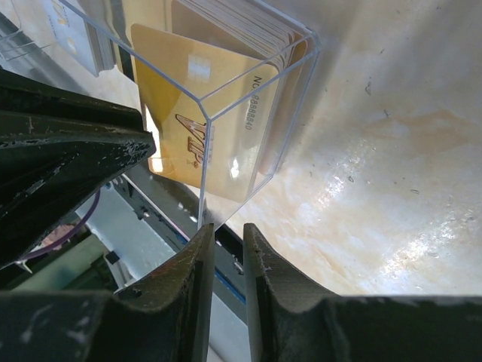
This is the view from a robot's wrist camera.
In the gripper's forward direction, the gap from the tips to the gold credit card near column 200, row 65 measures 2.7 cm.
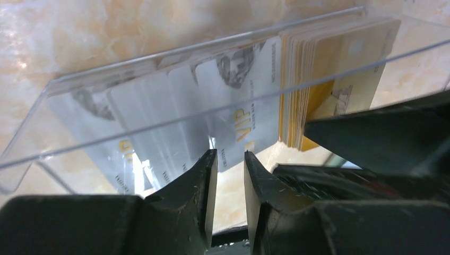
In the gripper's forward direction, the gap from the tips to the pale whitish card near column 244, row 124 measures 1.8 cm.
